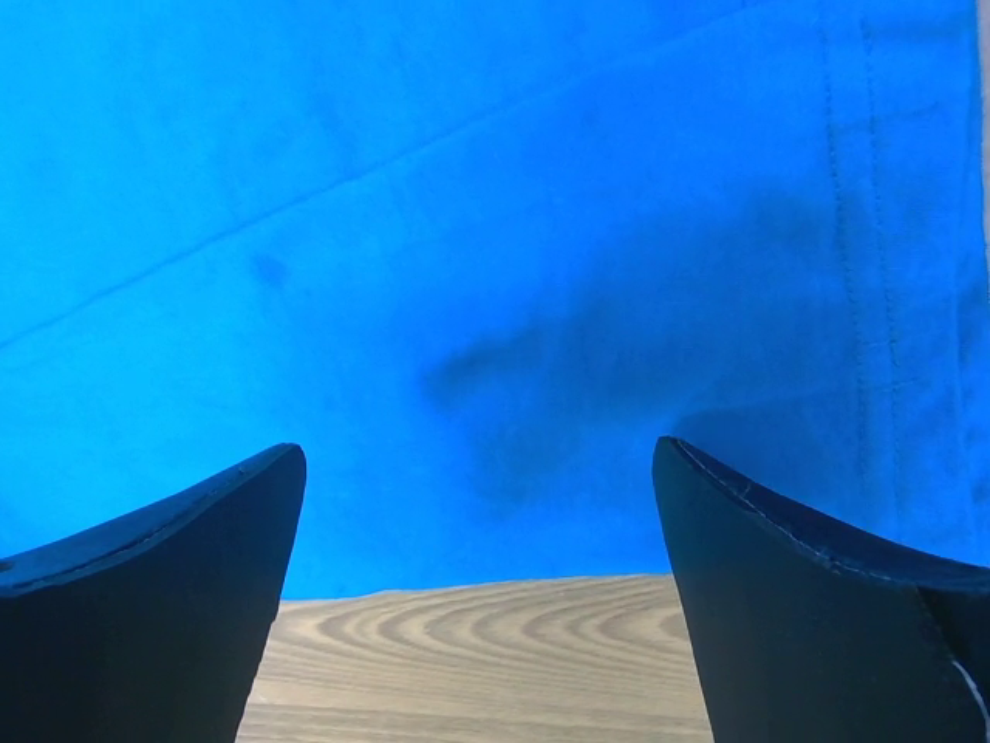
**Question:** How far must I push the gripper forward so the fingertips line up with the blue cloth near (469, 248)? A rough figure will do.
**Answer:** Still 45 millimetres.

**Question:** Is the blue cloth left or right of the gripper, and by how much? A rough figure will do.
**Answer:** I'd say 2 millimetres left.

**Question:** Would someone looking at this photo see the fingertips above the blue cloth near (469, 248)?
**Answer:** No.

